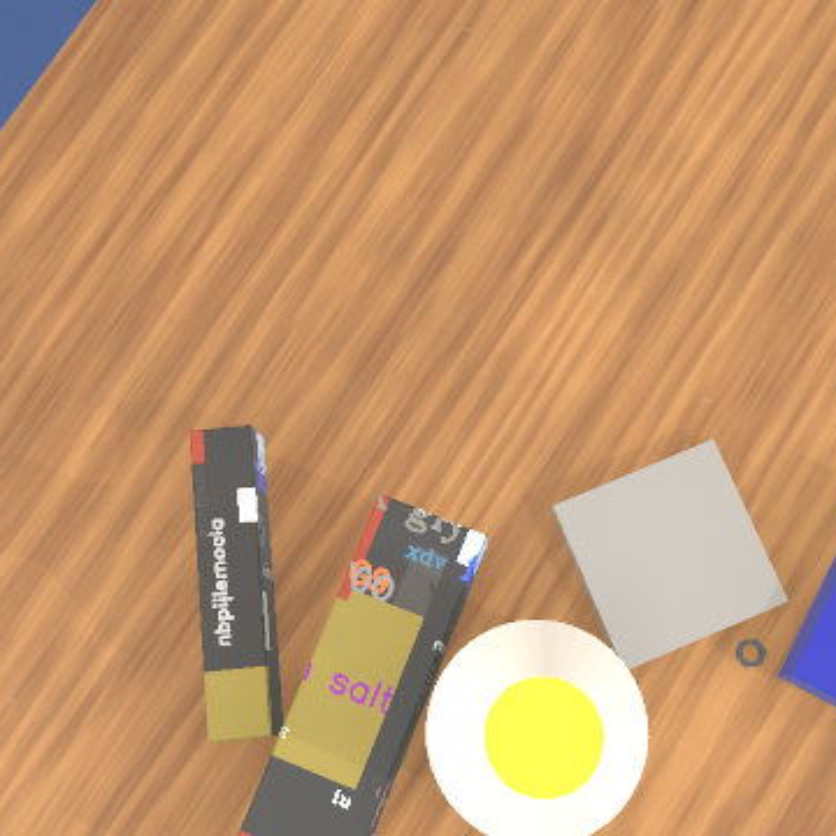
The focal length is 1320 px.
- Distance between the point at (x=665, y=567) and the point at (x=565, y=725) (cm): 15.8 centimeters
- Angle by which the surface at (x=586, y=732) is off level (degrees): 0 degrees
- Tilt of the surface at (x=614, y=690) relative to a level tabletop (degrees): 58 degrees
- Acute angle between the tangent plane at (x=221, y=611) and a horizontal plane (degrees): 0 degrees
